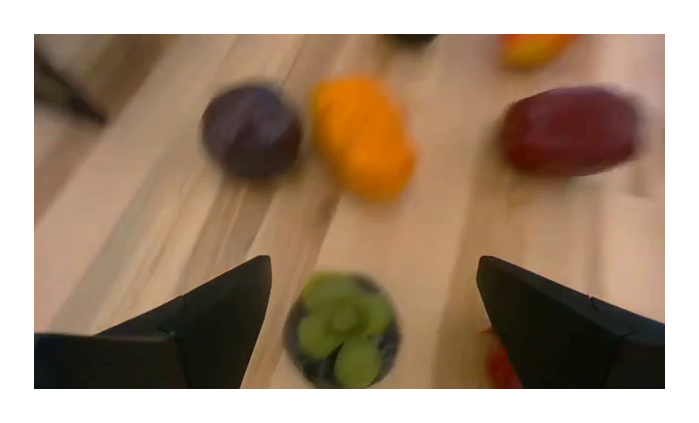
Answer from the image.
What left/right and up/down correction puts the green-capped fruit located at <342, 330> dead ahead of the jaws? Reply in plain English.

The in-plane displacement between the gripper axis and the green-capped fruit located at <342, 330> amounts to 0.014 m to the left and 0.038 m down.

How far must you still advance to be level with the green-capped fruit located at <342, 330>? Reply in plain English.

Measured along the approach axis, the fingertips are short of the green-capped fruit located at <342, 330> by 0.016 m.

